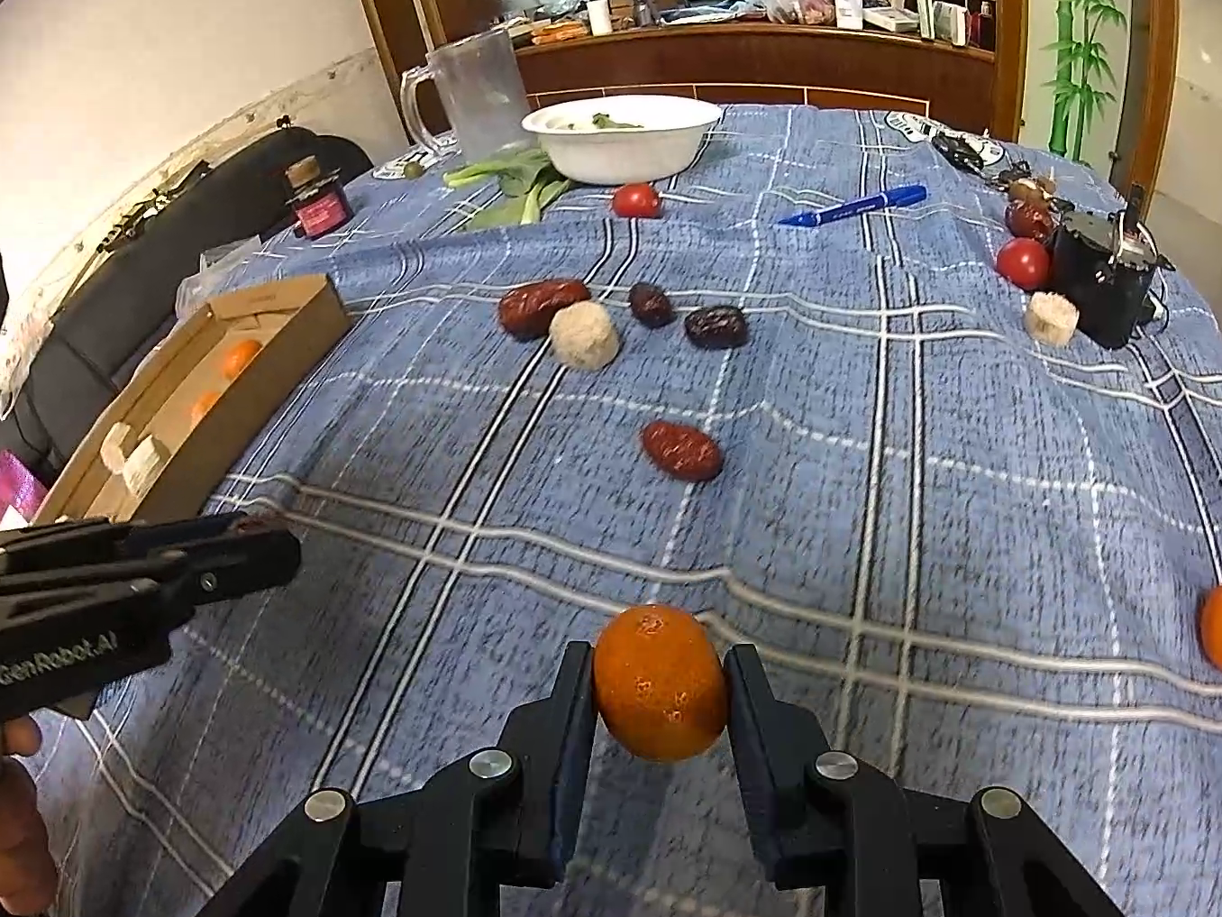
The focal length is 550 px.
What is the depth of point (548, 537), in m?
0.184
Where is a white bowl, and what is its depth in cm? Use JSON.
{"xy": [655, 150], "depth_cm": 32.8}
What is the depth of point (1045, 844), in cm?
5.1
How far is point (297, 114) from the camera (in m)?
1.028
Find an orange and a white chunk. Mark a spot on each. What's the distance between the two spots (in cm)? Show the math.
Orange: at (661, 691), depth: about 9.9 cm
White chunk: at (585, 341), depth: about 22.4 cm
Difference across the image: about 11.0 cm
Depth difference = 22.4 - 9.9 = 12.5 cm
Total distance = sqrt(difference across the image^2 + depth difference^2) = sqrt(11.0^2 + 12.5^2) = 16.7 cm
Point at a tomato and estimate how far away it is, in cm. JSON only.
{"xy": [1025, 264], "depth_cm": 22.3}
